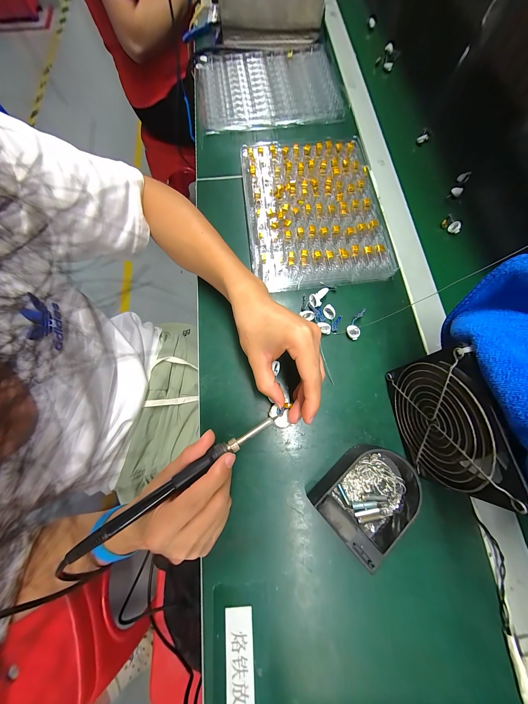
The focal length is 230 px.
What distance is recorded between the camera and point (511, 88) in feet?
1.566

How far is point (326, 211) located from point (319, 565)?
0.440 meters

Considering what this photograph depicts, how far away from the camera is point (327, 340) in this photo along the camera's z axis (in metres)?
0.301

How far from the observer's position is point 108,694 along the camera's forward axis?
0.667 m

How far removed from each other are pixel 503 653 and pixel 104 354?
0.552 meters

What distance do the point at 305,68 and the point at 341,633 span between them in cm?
86.1

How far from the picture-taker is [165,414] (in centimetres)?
44.3

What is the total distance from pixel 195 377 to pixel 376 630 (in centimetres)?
42.7

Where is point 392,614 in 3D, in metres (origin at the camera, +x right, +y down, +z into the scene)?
(0.127, 0.258, 0.223)

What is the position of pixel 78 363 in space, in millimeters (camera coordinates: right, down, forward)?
(-244, 15, 298)

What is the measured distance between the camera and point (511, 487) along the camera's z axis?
15.3cm

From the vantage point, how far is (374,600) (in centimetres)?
22.6

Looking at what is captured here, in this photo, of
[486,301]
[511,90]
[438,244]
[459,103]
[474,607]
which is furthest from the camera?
[459,103]

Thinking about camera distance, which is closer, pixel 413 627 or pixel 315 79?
pixel 413 627

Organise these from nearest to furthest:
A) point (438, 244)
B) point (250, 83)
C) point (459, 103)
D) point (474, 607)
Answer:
1. point (474, 607)
2. point (438, 244)
3. point (250, 83)
4. point (459, 103)

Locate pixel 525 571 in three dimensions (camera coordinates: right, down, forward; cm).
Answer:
(26.8, 22.5, 23.2)

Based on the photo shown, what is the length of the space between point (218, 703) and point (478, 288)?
0.439 m

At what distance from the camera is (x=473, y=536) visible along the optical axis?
0.781ft

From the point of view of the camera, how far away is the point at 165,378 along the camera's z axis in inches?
17.93

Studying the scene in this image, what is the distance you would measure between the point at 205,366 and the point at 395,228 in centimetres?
34.5

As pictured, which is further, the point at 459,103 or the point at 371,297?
the point at 459,103

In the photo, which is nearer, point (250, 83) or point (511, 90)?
point (250, 83)

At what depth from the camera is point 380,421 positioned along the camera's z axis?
10.71 inches
